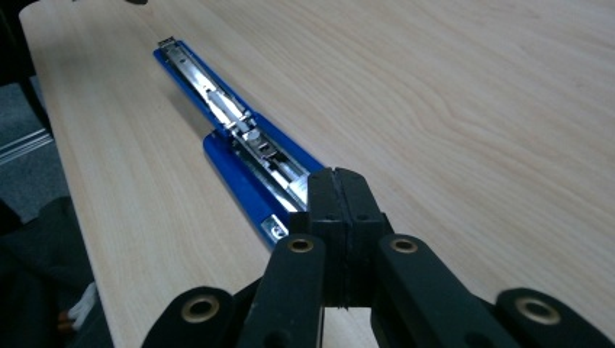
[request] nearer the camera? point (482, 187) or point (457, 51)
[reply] point (482, 187)
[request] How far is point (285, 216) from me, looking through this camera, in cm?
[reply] about 17.2 centimeters
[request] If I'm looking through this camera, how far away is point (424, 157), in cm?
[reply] about 20.7 centimeters
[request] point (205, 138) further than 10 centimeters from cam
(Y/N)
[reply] Y
